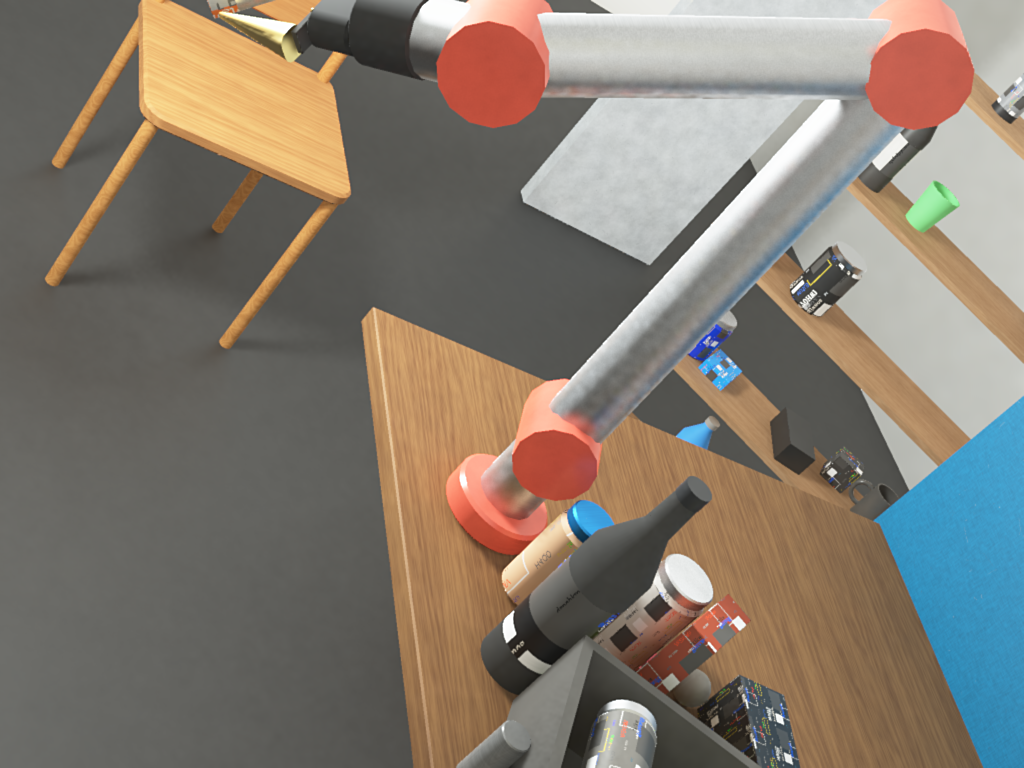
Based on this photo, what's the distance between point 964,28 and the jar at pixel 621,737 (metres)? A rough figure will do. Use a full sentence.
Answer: Point 964,28 and the jar at pixel 621,737 sit about 4.4 meters from each other.
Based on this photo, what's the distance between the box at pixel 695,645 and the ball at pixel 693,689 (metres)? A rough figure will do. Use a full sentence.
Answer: The box at pixel 695,645 and the ball at pixel 693,689 sit about 0.2 meters from each other.
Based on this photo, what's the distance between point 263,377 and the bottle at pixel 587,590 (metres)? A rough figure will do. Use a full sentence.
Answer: Point 263,377 and the bottle at pixel 587,590 sit about 1.8 meters from each other.
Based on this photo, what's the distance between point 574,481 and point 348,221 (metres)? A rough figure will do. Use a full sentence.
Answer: Point 574,481 and point 348,221 sit about 2.3 meters from each other.
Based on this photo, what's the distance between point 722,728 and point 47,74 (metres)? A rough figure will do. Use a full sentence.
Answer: Point 722,728 and point 47,74 sit about 2.4 meters from each other.
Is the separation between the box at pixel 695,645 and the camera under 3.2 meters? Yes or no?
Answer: Yes
